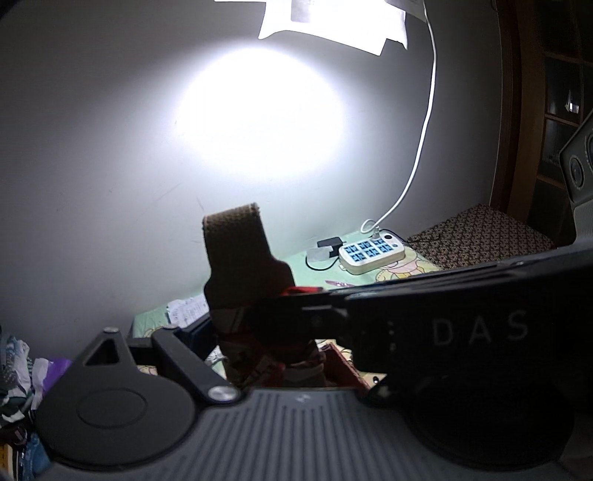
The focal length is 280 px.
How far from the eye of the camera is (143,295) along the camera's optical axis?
1.953 ft

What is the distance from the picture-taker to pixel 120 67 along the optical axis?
36.1 cm

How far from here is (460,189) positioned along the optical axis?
106.5 centimetres

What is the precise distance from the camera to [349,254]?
2.276 ft

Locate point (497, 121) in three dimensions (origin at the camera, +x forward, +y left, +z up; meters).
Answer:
(1.035, -0.971, 0.621)

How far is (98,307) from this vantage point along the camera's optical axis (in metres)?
0.54

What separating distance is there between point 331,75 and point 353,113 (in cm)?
12.1

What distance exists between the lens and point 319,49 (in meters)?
0.54

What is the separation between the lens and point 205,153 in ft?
1.76

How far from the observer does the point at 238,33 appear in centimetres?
44.0

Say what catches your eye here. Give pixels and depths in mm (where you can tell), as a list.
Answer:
- white power strip (371, 254): 685 mm
- dark patterned cushion (482, 237): 965 mm
- red box (343, 365): 336 mm
- white cord (426, 122)

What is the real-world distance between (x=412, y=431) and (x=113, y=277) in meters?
0.68

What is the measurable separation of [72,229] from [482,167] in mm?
1553

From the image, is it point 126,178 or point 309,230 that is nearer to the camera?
point 126,178

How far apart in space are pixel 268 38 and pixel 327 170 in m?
0.37

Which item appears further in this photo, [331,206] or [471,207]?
[471,207]

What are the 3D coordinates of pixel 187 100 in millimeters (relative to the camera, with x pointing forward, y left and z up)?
(465, 236, 293)
